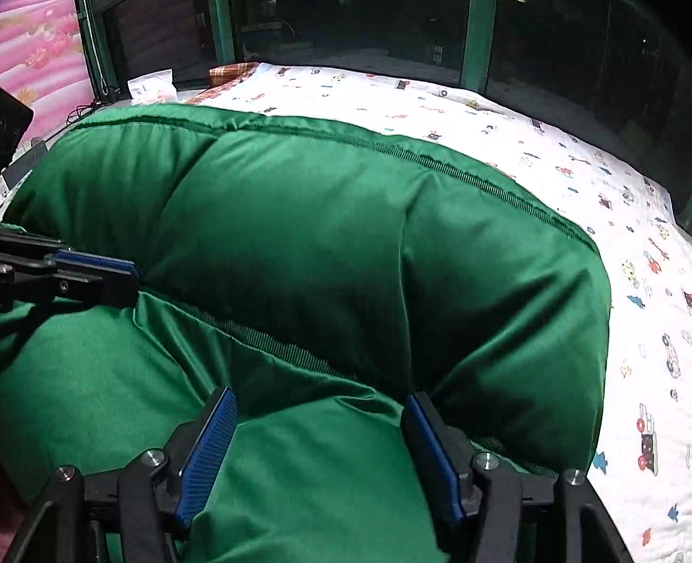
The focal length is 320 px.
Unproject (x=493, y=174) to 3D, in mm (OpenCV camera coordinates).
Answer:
(73, -53, 142)

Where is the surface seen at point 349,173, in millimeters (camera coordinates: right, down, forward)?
(2, -46, 132)

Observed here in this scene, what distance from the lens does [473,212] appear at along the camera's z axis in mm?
119

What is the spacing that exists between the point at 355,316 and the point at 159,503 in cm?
8.8

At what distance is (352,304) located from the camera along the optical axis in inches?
4.63

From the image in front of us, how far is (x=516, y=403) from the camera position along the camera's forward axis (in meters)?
0.096

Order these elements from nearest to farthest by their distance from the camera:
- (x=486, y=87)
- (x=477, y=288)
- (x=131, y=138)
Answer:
(x=477, y=288)
(x=131, y=138)
(x=486, y=87)

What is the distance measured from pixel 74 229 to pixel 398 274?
7.90 inches

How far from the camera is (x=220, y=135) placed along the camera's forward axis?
15.8 cm

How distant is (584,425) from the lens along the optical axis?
0.082 metres

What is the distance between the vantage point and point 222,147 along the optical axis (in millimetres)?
148

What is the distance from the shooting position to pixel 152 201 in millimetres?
148

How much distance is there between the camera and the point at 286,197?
0.128 metres

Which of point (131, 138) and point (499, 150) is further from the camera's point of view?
point (499, 150)

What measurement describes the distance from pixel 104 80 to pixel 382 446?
4.477ft

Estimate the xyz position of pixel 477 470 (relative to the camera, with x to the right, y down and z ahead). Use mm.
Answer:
(34, 46, 66)

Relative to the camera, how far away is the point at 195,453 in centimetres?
6.9

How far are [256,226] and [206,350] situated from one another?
2.18 inches

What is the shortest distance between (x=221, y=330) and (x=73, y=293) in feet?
0.256

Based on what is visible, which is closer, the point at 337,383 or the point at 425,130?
the point at 337,383

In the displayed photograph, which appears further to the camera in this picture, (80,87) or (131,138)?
(80,87)

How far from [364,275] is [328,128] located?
0.089 metres

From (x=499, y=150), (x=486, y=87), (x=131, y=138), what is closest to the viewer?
(x=131, y=138)
